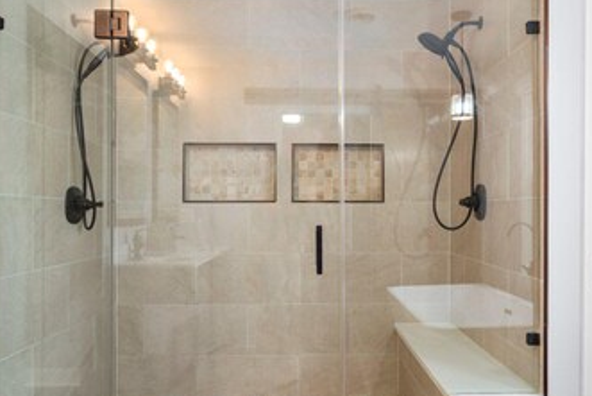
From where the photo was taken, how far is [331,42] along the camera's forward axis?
2482 millimetres

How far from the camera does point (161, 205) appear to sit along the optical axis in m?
2.42

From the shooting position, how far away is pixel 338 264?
2451mm

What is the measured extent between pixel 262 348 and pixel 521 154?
1.32 m

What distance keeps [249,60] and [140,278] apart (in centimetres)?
100

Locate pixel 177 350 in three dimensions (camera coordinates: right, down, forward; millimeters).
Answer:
(-485, 632, 2460)

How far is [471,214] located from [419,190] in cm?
23

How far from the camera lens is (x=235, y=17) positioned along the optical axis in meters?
2.50

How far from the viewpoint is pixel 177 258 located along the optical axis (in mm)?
2447

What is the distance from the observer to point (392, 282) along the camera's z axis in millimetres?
2430

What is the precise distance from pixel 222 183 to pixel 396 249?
0.76 metres

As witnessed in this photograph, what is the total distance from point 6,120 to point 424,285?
1734 millimetres

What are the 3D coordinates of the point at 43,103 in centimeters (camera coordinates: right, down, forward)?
(-97, -36, 238)

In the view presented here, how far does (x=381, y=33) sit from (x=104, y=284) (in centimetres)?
151

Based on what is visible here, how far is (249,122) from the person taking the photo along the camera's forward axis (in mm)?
2491

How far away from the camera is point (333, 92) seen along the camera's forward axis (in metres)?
2.48

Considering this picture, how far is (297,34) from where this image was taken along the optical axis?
2493mm

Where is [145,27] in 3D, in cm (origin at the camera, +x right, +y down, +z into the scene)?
(-59, -67, 243)
